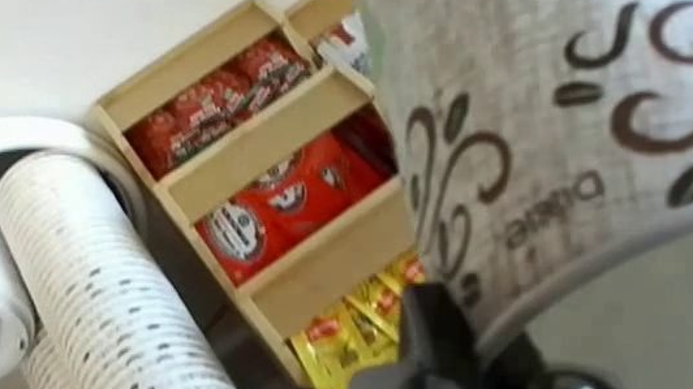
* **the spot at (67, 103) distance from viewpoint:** 0.728 m
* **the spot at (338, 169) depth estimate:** 0.642 m
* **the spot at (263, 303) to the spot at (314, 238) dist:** 0.050 m
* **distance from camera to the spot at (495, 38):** 0.172 m
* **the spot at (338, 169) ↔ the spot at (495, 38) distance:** 0.472 m
